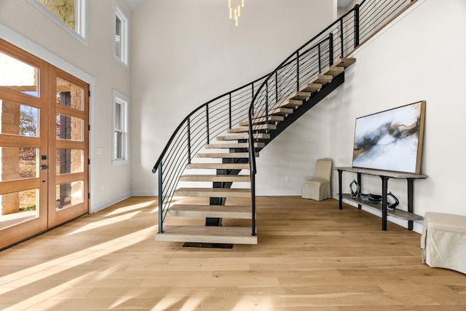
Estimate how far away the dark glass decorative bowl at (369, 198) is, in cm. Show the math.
Edge pixels: (359, 196), (381, 198)
Actual span ≈ 37.8 cm
Apparent span = sqrt((381 - 359)^2 + (198 - 196)^2) = 22 px
Focal length ≈ 220 px
Distance = focal length * actual span / apparent span = 220 * 37.8 / 22 = 378.0 cm
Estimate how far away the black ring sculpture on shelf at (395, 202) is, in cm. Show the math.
Edge pixels: (390, 191), (390, 210)
Actual span ≈ 30.0 cm
Apparent span = 210 - 191 = 19 px
Distance = focal length * actual span / apparent span = 220 * 30.0 / 19 = 347.4 cm
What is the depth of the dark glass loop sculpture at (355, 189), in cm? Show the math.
Edge pixels: (353, 180), (356, 197)
Actual span ≈ 33.4 cm
Apparent span = sqrt((356 - 353)^2 + (197 - 180)^2) = 17 px
Distance = focal length * actual span / apparent span = 220 * 33.4 / 17 = 432.2 cm
